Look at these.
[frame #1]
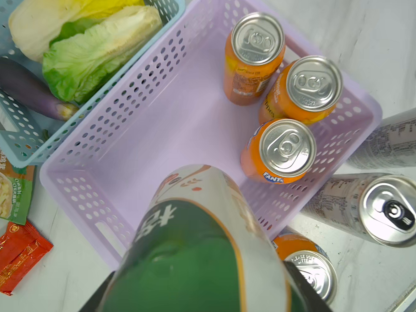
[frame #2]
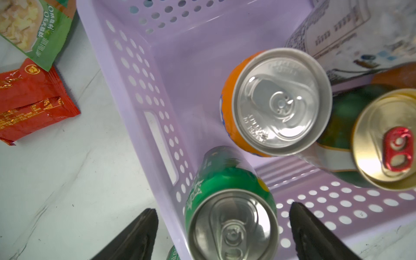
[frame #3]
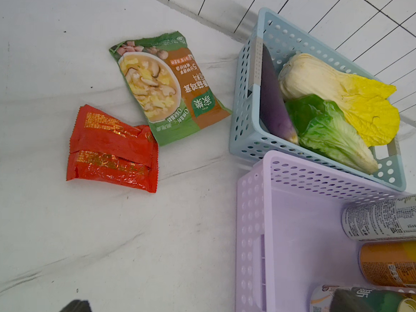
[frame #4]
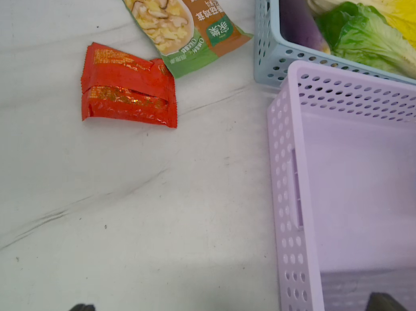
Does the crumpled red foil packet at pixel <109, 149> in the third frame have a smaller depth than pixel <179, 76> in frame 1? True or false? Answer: True.
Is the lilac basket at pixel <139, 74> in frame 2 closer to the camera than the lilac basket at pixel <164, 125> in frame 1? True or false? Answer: True.
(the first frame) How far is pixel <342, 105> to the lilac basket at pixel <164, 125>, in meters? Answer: 0.232 meters.
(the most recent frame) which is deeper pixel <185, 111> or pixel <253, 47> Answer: Pixel <253, 47>.
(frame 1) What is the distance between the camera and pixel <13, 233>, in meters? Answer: 0.297 meters.
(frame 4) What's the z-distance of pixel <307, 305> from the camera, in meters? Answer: 0.222 meters.
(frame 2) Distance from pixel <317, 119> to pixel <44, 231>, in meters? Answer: 0.353 meters.
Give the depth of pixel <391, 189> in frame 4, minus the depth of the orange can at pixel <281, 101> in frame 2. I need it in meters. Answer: 0.292 meters.
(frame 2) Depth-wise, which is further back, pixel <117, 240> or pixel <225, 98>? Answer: Pixel <225, 98>.
